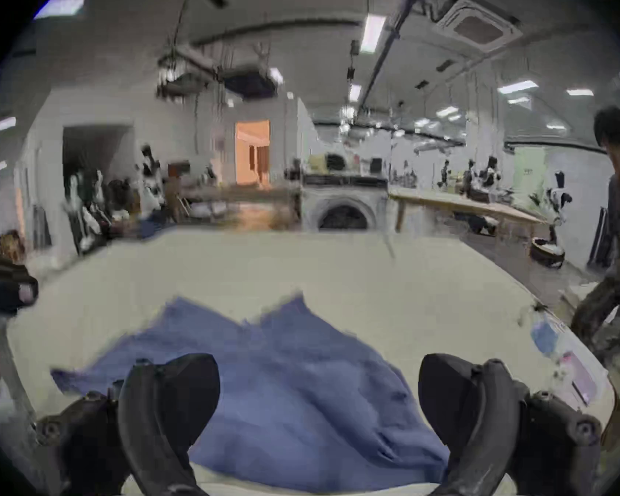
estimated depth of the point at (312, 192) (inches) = 53
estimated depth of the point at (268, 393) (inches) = 10
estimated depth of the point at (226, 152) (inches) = 228
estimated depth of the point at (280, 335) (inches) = 15
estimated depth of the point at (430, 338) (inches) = 14
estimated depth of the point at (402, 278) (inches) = 23
